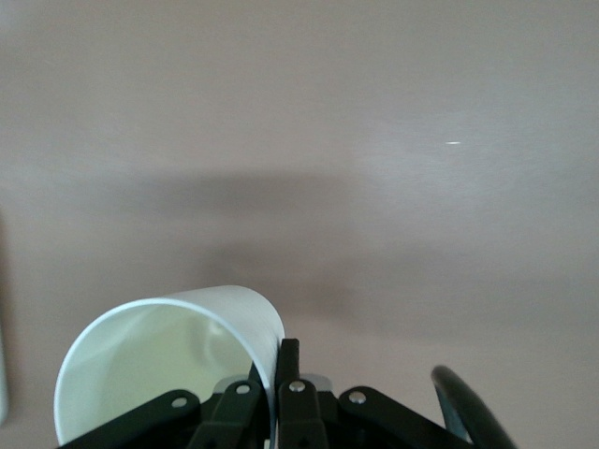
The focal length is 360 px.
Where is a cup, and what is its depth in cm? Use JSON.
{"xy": [188, 340], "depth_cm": 19.5}
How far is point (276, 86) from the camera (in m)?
0.269
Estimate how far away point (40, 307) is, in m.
0.314
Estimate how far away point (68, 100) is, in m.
0.291
